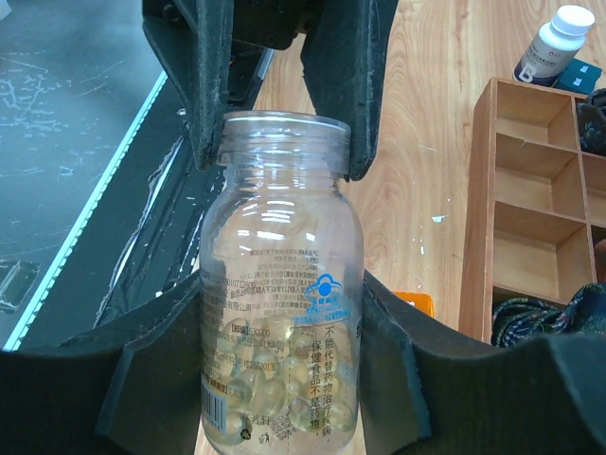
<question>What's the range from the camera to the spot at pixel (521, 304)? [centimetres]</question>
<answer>28.7 centimetres</answer>
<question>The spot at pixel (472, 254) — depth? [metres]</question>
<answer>0.337 metres</answer>
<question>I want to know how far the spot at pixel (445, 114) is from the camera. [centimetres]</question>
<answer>44.8 centimetres</answer>
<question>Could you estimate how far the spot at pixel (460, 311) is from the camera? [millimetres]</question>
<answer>328 millimetres</answer>
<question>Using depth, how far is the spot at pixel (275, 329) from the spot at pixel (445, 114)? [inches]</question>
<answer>17.0 inches</answer>
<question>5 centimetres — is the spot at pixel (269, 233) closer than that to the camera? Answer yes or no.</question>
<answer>no</answer>
